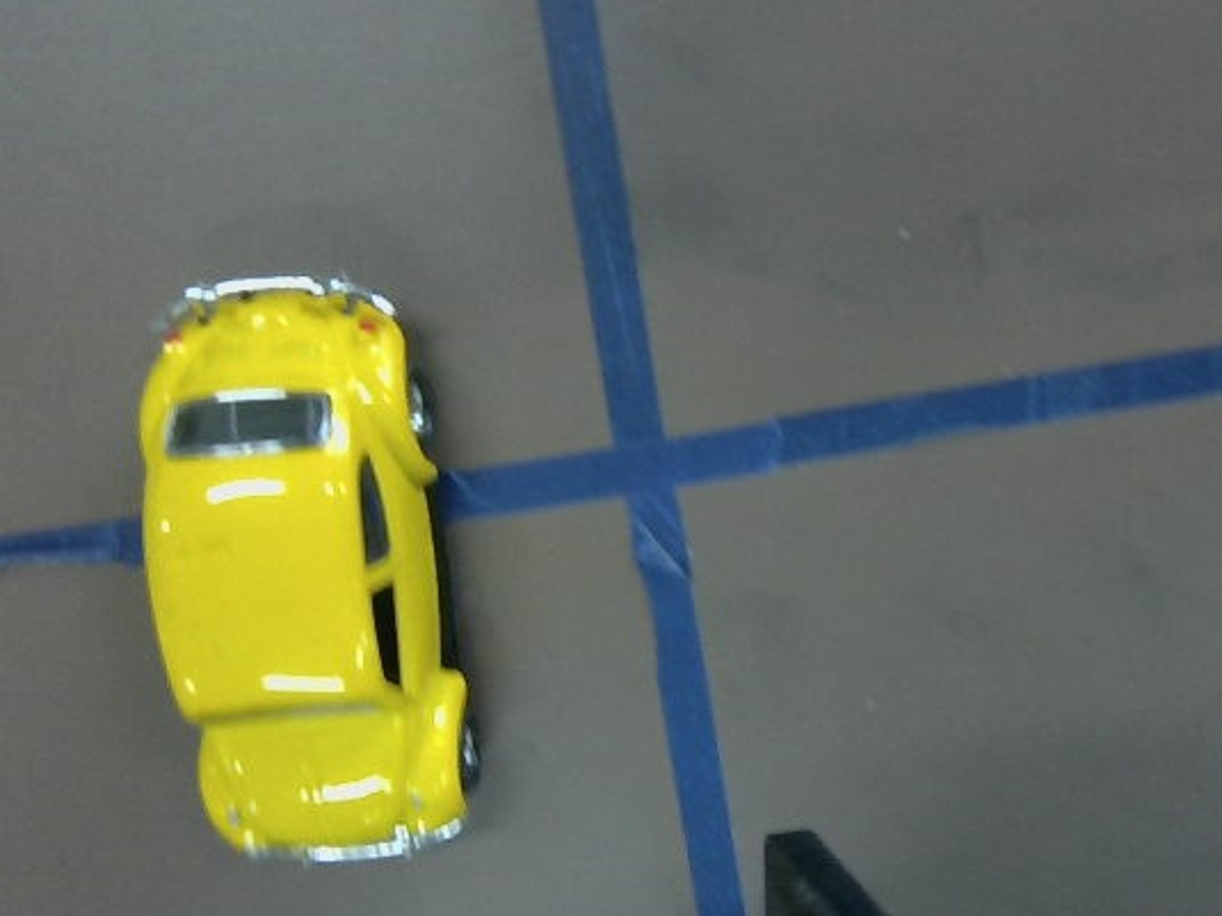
The real-world length of the yellow beetle car comes to approximately 10.7 centimetres.
